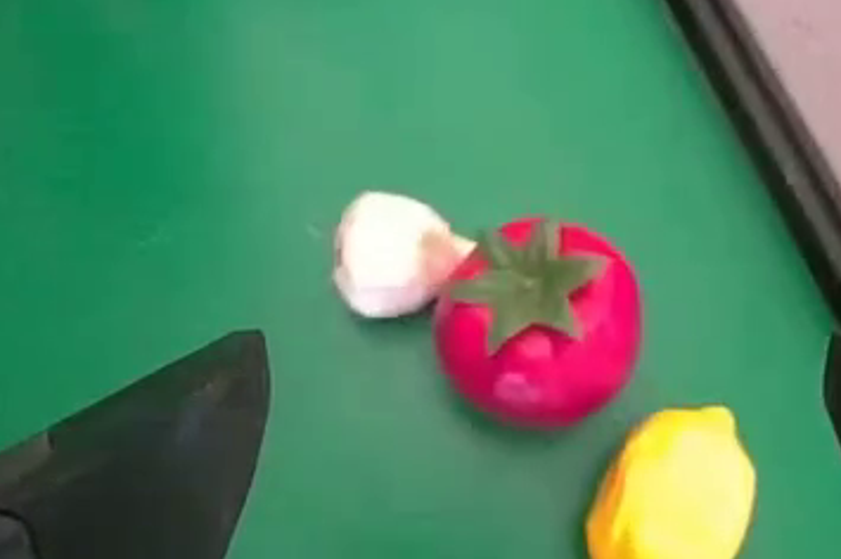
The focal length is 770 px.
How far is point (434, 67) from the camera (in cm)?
33.7
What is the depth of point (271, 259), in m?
0.304
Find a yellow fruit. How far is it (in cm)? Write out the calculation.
Position in the image: (669, 512)
Endpoints: (606, 468), (743, 548)
Size in pixels = sqrt((743 - 606)^2 + (548 - 468)^2) = 159 px
Physical size: about 4.7 cm
Distance = focal length * physical size / size in pixels = 770 * 4.7 / 159 = 22.8 cm
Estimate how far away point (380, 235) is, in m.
0.266
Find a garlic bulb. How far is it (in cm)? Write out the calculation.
Position in the image: (392, 256)
Endpoints: (348, 304), (427, 206)
Size in pixels = sqrt((427 - 348)^2 + (304 - 206)^2) = 126 px
Physical size: about 4.4 cm
Distance = focal length * physical size / size in pixels = 770 * 4.4 / 126 = 26.9 cm
